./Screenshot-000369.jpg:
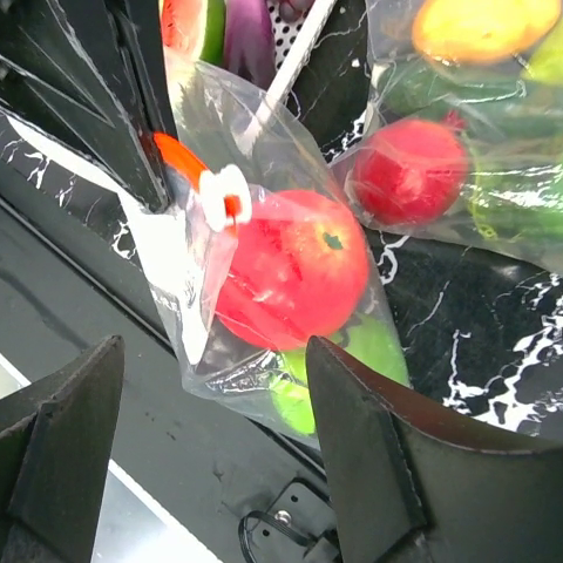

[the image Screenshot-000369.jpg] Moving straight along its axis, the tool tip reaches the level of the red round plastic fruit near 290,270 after 5.8 cm.
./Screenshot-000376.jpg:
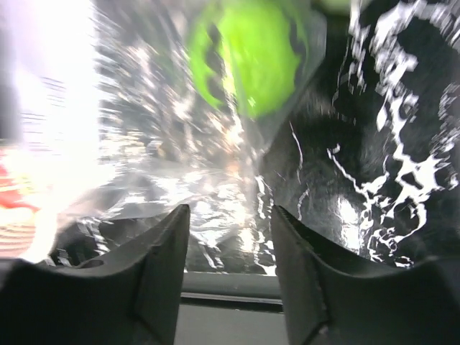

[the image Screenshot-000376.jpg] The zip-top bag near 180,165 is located 15.4 cm from the end effector's fingertips.
